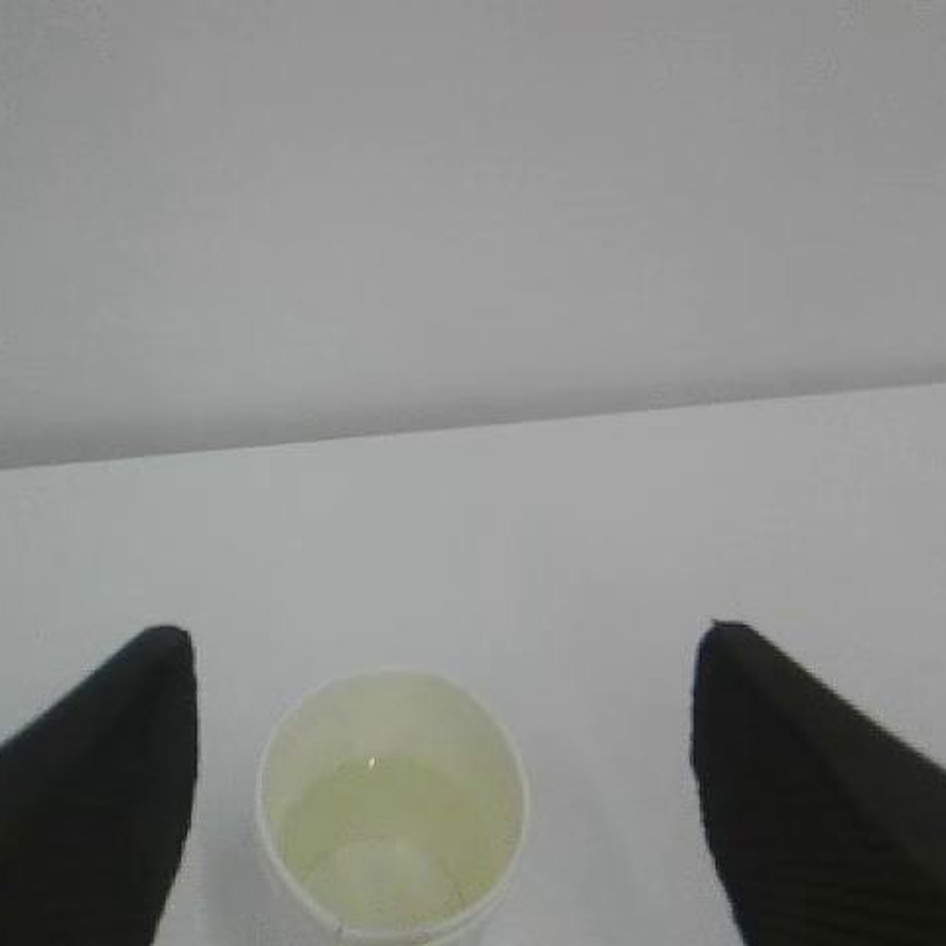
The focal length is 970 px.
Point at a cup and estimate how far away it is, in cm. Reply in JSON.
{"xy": [391, 777], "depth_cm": 29.3}
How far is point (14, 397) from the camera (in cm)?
47.7
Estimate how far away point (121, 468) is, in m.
0.468
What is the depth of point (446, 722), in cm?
27.3
